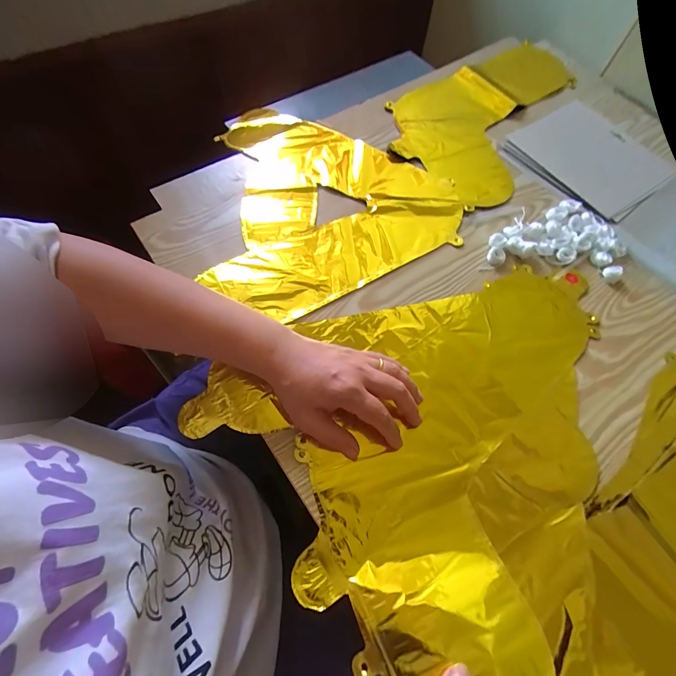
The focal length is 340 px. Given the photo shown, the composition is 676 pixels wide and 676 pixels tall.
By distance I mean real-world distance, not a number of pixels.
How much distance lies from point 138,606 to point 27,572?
0.068 metres

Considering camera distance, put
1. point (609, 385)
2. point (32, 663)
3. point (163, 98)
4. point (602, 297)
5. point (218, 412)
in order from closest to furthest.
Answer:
point (32, 663) < point (218, 412) < point (609, 385) < point (602, 297) < point (163, 98)

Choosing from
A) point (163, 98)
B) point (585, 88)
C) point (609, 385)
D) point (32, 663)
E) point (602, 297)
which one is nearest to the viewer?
point (32, 663)

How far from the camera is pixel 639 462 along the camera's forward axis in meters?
0.329

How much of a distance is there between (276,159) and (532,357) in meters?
0.433

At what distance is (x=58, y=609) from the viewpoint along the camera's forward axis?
0.166 meters

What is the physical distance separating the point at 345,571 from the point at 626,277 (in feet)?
1.552

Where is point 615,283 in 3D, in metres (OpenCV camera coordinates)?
(0.347, -0.068, 0.424)

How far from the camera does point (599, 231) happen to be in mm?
451

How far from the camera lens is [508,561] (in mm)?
281

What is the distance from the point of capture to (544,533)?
293 mm

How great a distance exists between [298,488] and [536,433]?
0.236 m

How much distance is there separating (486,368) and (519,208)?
0.258 metres

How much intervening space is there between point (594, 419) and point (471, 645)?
24.1 cm

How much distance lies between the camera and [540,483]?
314 millimetres

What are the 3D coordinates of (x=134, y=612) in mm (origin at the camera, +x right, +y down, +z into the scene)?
(-118, 159, 197)

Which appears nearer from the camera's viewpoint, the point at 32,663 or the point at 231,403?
the point at 32,663

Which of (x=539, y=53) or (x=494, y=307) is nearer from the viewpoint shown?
(x=494, y=307)

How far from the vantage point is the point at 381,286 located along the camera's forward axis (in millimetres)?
403

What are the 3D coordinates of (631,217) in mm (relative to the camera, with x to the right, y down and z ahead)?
(411, -169, 475)

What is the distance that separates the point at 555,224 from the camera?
44.5 centimetres

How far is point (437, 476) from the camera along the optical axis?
0.313 m

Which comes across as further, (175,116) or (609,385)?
(175,116)
